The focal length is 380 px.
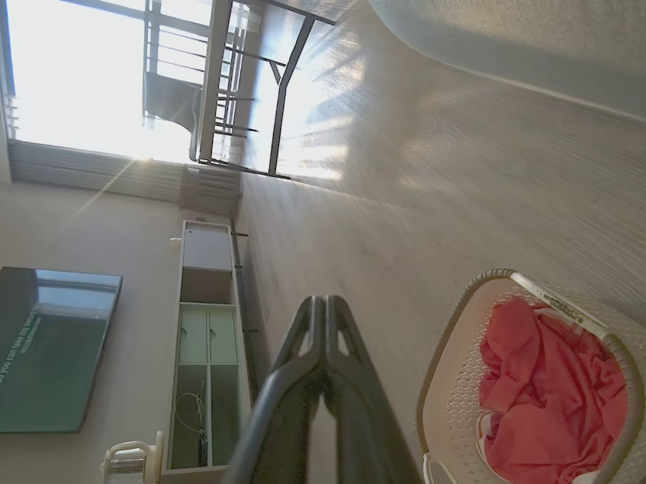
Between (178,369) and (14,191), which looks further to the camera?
(14,191)

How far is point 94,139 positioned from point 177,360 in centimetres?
295.9

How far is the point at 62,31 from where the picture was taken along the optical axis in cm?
332.9

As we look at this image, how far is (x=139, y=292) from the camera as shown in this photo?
2876mm

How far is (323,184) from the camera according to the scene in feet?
4.864

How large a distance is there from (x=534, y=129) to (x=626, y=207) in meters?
0.189

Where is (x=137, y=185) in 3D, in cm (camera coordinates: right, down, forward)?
(-192.5, -58.6, 387.1)

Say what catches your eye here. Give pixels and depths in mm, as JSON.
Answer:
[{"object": "low cabinet", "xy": [207, 345], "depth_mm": 1938}, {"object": "metal-framed table", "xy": [213, 74], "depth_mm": 1589}, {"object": "TV", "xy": [17, 353], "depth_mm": 2182}]

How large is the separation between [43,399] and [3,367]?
34.1cm

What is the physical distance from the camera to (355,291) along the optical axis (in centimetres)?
111.0

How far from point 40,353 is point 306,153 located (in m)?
2.016

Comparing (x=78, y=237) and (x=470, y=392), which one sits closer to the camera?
(x=470, y=392)

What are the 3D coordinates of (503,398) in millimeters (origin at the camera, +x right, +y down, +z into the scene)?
(233, 202, 480)

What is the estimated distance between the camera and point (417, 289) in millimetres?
819

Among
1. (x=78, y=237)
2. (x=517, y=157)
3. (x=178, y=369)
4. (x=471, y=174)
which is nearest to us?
(x=517, y=157)

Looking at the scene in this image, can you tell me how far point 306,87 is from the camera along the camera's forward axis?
183.6 cm

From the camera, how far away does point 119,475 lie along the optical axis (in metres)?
1.763

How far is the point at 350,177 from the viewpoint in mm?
1235
